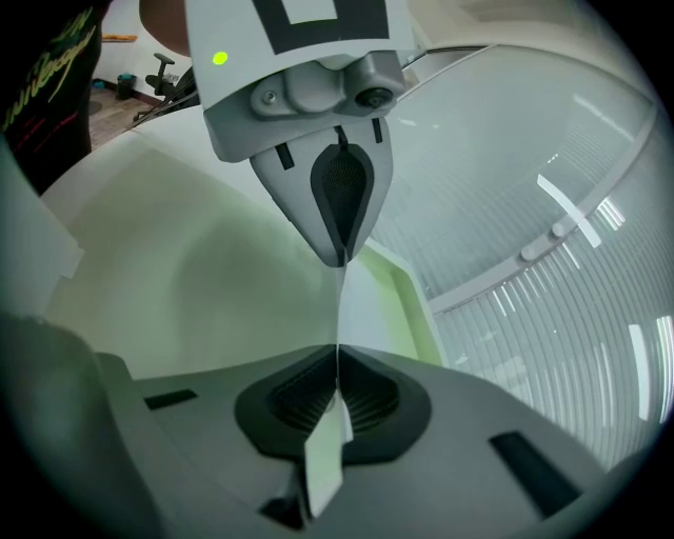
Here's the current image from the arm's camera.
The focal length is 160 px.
Of the spot at pixel (x=308, y=136) and the spot at pixel (x=282, y=205), which sits deeper in the scene?
Options: the spot at pixel (x=308, y=136) | the spot at pixel (x=282, y=205)
Answer: the spot at pixel (x=282, y=205)
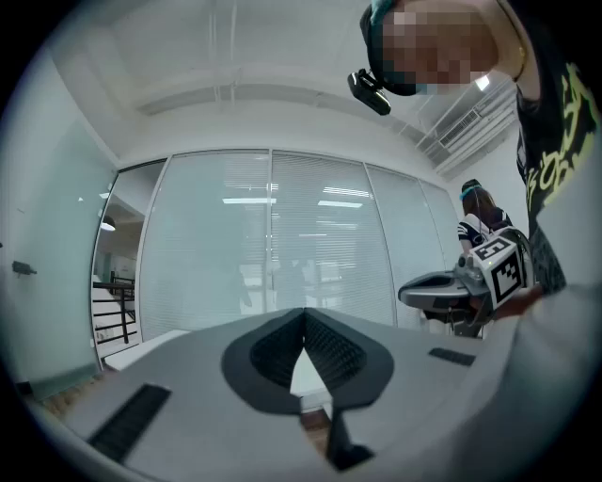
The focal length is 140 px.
Of the spot at pixel (x=247, y=191) and the spot at pixel (x=329, y=358), which sits deeper in the scene?
Options: the spot at pixel (x=247, y=191) | the spot at pixel (x=329, y=358)
Answer: the spot at pixel (x=247, y=191)
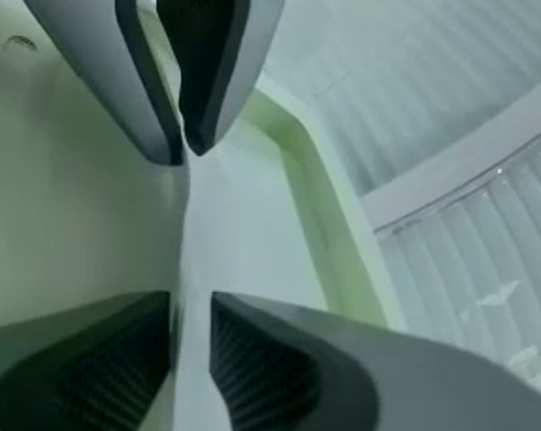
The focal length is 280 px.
Of the spot at pixel (x=63, y=44) and the spot at pixel (x=223, y=10), which sits deeper in the scene?
Options: the spot at pixel (x=223, y=10) | the spot at pixel (x=63, y=44)
Answer: the spot at pixel (x=223, y=10)
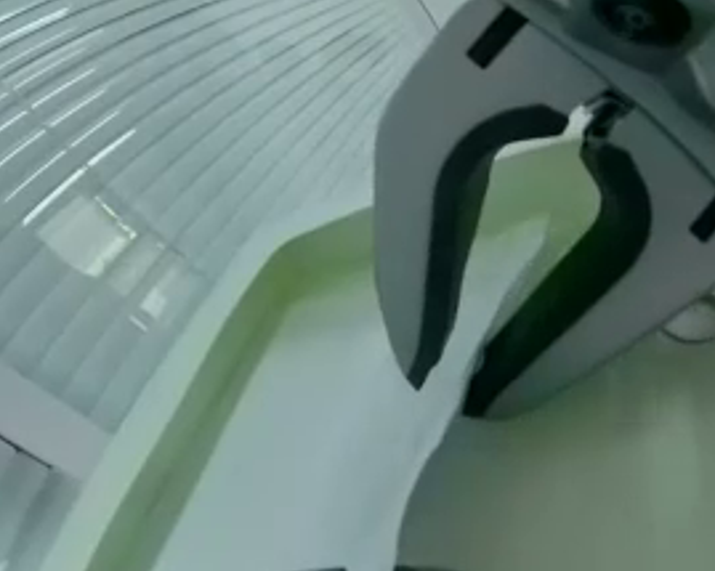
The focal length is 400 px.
Of the spot at pixel (x=19, y=460) and the spot at pixel (x=458, y=150), which sits deeper in the scene?
Options: the spot at pixel (x=19, y=460) | the spot at pixel (x=458, y=150)
Answer: the spot at pixel (x=19, y=460)
